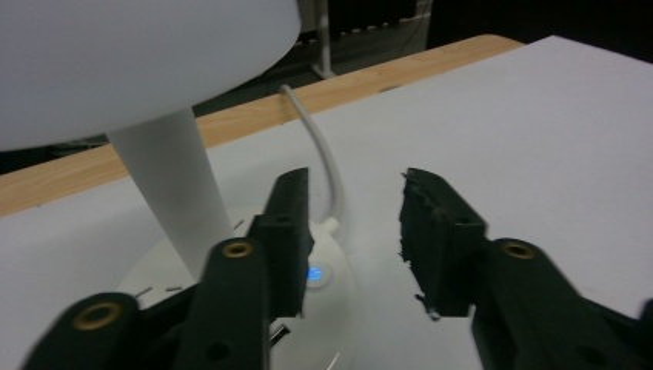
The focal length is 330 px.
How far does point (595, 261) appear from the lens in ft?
0.63

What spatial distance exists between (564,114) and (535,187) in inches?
4.71

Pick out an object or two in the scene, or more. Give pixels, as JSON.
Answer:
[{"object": "blue-lit button", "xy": [314, 273]}]

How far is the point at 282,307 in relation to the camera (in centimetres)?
8.1

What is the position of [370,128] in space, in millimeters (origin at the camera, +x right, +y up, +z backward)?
(41, 50, -303)

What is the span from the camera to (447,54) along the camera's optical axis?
0.45m

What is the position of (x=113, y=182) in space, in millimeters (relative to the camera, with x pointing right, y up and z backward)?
(-168, 1, -262)

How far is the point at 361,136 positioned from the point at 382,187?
0.07 metres

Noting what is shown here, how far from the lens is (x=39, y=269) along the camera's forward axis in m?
0.20

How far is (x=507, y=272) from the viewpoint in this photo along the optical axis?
0.206 ft

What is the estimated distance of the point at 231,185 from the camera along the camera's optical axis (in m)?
0.25

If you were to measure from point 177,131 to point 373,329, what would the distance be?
0.434 feet

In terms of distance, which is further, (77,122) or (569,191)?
(569,191)

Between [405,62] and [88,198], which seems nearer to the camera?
[88,198]

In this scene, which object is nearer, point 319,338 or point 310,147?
point 319,338

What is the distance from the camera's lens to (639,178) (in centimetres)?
24.1

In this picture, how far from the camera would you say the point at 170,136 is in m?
0.09

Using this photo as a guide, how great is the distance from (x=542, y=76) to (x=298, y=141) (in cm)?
28.8
